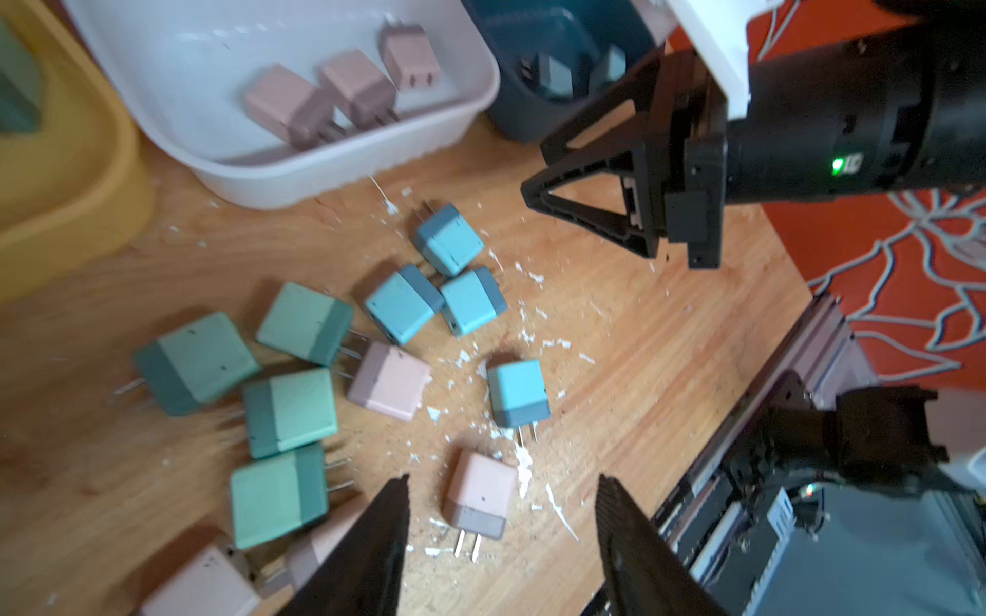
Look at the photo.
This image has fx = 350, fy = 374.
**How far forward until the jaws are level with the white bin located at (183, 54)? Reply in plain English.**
Close to 23.6 centimetres.

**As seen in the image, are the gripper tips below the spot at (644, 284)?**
Yes.

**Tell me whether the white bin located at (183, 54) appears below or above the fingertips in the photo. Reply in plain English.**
The white bin located at (183, 54) appears above the fingertips in the photo.

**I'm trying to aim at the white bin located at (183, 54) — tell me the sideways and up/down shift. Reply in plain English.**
Jog 23.0 centimetres to the left and 12.3 centimetres up.

